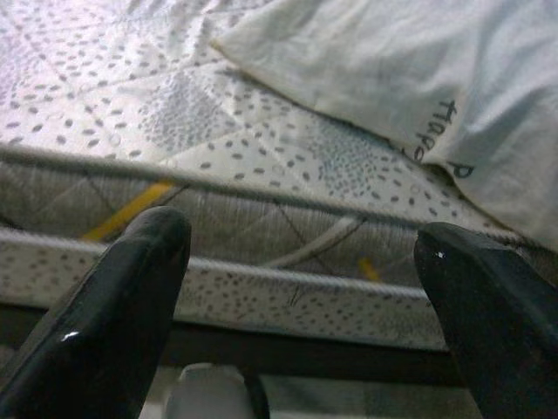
closer: the point at [51, 50] or the pillow seen at [418, 78]: The pillow seen at [418, 78]
